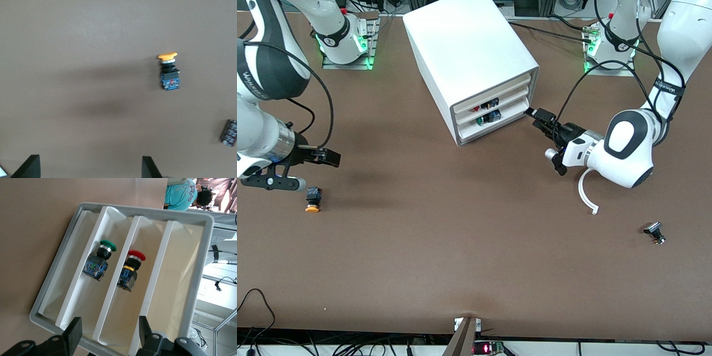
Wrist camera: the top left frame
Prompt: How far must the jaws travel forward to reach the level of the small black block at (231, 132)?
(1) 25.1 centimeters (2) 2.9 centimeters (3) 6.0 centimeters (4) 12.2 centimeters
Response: 1

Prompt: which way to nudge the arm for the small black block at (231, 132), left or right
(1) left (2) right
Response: 2

